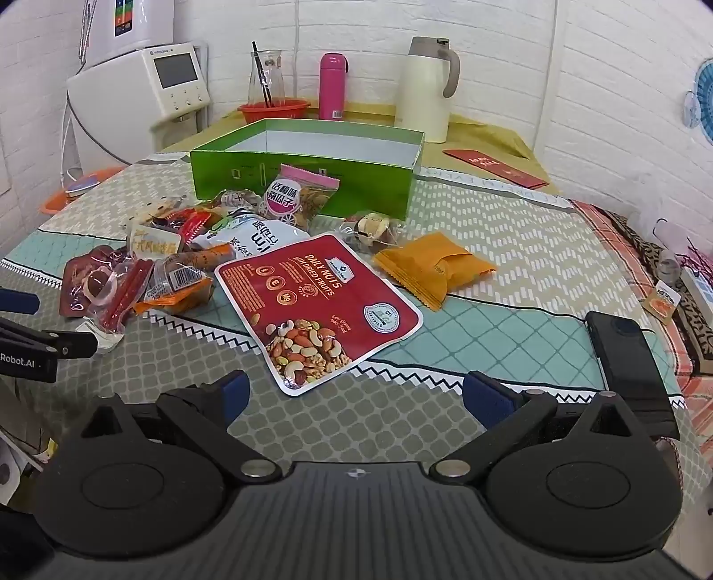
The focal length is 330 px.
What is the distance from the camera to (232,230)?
0.947 feet

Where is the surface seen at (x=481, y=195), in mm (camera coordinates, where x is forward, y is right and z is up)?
(462, 185, 143)

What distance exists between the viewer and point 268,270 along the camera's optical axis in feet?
0.836

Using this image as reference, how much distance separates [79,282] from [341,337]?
0.882 ft

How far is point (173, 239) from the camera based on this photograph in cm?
26.6

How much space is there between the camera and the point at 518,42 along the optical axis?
0.591 meters

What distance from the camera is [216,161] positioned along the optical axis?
1.177 ft

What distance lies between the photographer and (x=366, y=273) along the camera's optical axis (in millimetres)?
273

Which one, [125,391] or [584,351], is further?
[584,351]

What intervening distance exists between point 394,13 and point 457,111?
317 mm

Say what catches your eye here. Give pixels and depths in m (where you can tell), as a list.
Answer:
- glass carafe (265, 80)
- open green box (371, 184): 0.335 m
- cream jug (424, 89): 0.640 m
- pink bottle (332, 87): 0.703 m
- black phone (628, 352): 0.217 m
- orange packet (434, 267): 0.265 m

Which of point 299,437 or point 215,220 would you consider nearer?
point 299,437

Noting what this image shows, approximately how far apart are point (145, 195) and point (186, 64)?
598 millimetres

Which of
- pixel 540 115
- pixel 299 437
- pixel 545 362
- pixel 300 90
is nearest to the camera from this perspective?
pixel 299 437

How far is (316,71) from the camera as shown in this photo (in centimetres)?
75.4

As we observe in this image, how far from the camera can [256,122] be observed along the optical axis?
492mm

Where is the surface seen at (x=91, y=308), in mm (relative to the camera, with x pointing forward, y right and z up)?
(226, -238, -15)

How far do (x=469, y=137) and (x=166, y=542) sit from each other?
902 millimetres
